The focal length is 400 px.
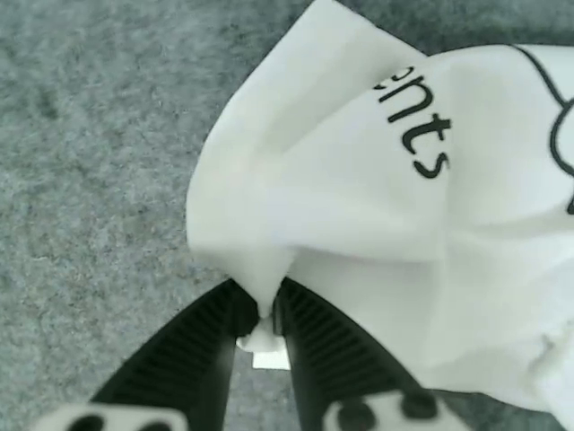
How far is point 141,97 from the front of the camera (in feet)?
0.476

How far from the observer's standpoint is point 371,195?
12.9cm

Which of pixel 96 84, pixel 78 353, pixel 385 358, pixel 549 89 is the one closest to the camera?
pixel 385 358

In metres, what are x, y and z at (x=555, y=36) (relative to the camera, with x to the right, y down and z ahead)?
(0.094, -0.063, 0.140)

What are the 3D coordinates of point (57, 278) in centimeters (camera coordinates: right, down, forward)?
(-9.0, 2.4, 16.1)

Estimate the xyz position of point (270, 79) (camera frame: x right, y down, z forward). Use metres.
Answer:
(-0.005, -0.044, 0.129)

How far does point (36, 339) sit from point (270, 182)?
12.2 cm

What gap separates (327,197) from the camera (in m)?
0.129

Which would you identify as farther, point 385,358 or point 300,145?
point 300,145

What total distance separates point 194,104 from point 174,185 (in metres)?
0.031

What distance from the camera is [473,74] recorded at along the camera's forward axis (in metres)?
0.125

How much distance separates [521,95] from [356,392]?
0.334 ft

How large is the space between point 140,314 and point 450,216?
0.124 meters

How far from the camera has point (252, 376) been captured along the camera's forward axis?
0.566 ft

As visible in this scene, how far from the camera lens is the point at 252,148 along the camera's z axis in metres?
0.129

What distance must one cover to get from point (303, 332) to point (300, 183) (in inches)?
1.86

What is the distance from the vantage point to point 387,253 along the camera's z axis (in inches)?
5.31

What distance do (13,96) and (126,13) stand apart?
0.167ft

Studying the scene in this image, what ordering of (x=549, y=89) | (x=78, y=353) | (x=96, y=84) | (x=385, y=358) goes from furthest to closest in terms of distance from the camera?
(x=78, y=353) > (x=96, y=84) > (x=549, y=89) > (x=385, y=358)

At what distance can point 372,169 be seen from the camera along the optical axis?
0.419 feet

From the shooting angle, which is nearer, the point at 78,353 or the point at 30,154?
the point at 30,154

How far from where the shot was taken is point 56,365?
0.561ft

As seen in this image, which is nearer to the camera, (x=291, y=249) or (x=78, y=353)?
(x=291, y=249)
